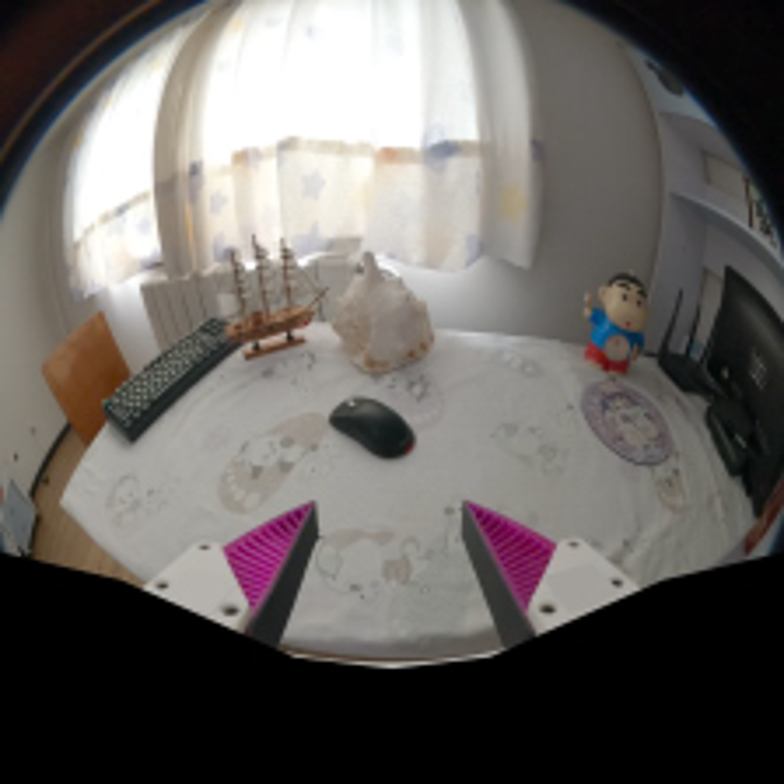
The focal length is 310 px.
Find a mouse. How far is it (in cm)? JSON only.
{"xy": [372, 428], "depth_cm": 40.1}
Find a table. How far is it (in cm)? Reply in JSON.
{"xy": [211, 491], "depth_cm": 32.7}
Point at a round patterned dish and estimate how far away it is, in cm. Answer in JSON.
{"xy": [631, 425], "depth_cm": 42.9}
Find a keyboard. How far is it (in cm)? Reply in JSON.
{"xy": [173, 372], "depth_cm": 46.2}
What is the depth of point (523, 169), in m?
0.532
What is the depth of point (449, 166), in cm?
52.2
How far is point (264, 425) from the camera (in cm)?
42.7
